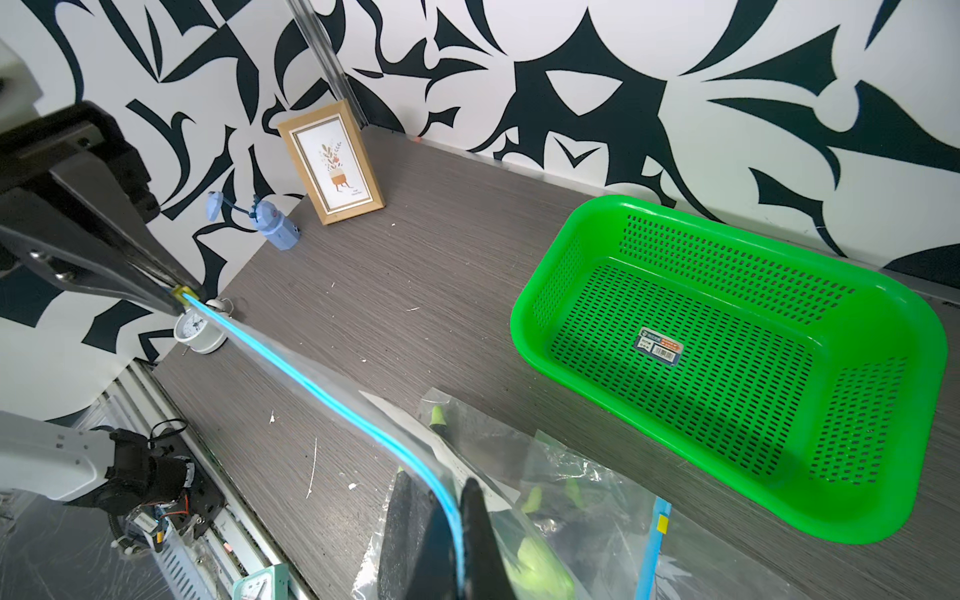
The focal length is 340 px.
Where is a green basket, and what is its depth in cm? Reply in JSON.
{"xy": [795, 398], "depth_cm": 38.6}
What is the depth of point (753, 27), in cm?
34.2
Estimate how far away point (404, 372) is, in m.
0.542
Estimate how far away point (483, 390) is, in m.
0.497
